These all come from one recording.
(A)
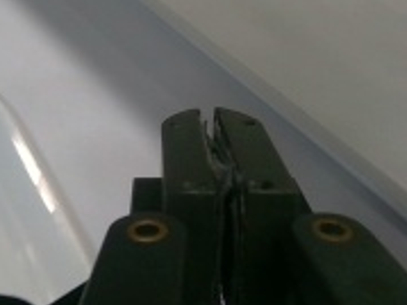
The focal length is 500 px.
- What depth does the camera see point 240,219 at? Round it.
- around 0.08 m
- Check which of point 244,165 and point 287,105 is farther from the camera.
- point 287,105
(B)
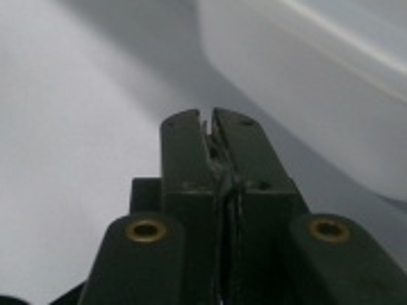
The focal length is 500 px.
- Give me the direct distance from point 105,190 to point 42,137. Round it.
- around 0.04 m
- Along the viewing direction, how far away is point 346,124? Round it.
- around 0.17 m
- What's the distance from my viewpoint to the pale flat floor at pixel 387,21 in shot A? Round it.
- around 0.21 m
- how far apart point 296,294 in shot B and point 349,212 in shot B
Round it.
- around 0.12 m
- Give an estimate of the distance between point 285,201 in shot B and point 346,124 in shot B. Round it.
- around 0.10 m
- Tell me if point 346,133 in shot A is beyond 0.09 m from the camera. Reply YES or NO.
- YES
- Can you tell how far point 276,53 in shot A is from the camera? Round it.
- around 0.20 m
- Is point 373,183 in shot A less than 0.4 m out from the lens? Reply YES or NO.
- YES
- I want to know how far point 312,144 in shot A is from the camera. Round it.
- around 0.20 m
